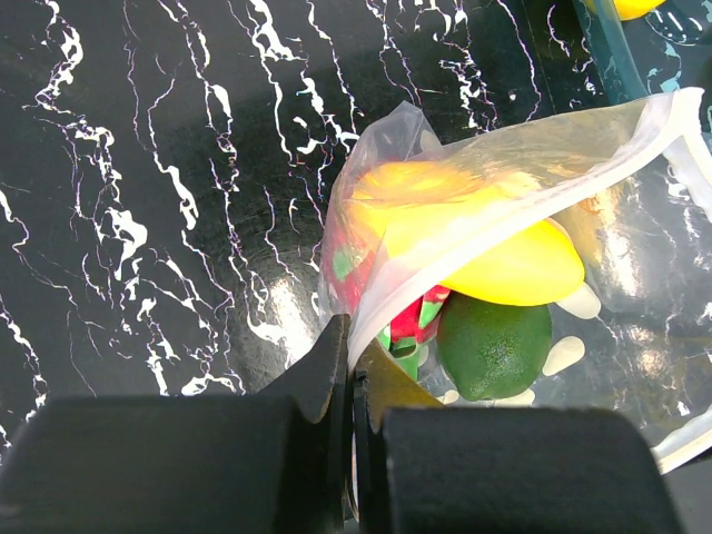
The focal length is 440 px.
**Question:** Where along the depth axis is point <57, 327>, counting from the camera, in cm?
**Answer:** 35.7 cm

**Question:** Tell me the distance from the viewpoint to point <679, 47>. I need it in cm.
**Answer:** 32.9 cm

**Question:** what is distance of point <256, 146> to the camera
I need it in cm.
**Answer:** 34.2 cm

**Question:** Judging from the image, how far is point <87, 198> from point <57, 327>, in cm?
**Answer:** 11.1 cm

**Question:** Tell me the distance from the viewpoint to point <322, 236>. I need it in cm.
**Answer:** 34.6 cm

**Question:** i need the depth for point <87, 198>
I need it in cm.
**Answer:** 34.8 cm

